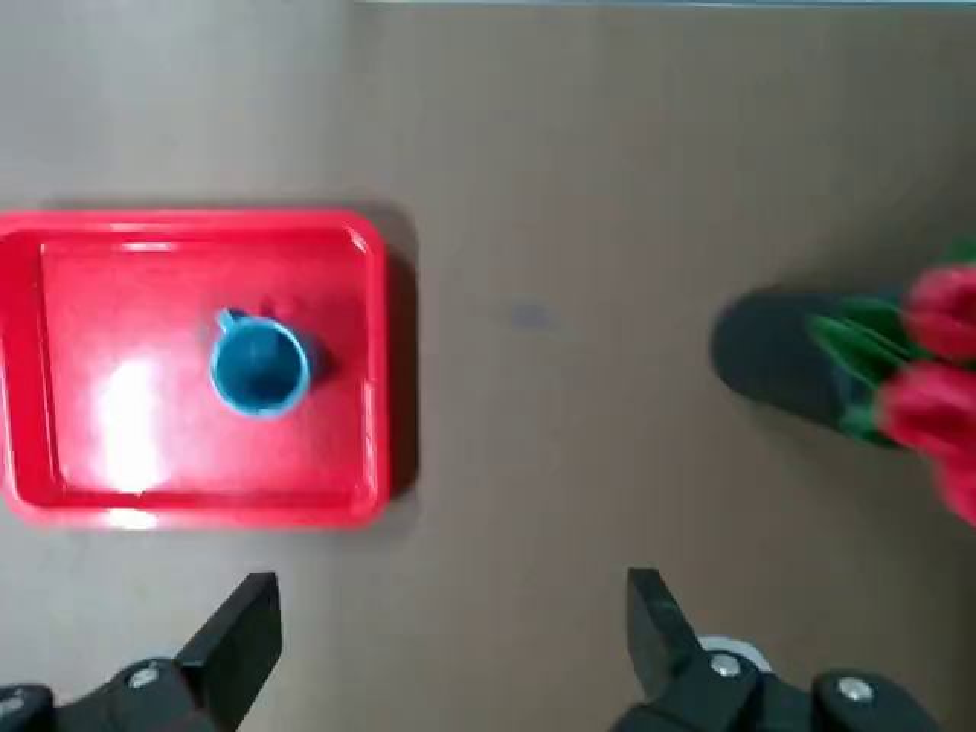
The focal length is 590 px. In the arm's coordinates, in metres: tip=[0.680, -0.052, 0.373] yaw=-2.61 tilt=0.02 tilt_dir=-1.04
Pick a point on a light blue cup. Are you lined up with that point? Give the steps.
Light blue cup: pixel (260, 369)
Spot straight below the gripper: (482, 391)
Error right in the image ≈ -0.190 m
Error up in the image ≈ 0.021 m
Image right, in the arm's axes = (cos(yaw), sin(yaw)) = (cos(-2.61), sin(-2.61)) = (-0.862, -0.507)
Image up, in the arm's axes = (-sin(yaw), cos(yaw)) = (0.507, -0.862)
Move = error right * image right + error up * image up = -0.190 * (-0.862, -0.507) + 0.021 * (0.507, -0.862) = (0.174, 0.078) m
Goal = tip + move = (0.680, -0.052) + (0.174, 0.078) = (0.854, 0.026) m
Length of the move = sqrt(0.174^2 + 0.078^2) = 0.191 m
Lined up (within 0.02 m)? 0.191 >= 0.02, so no
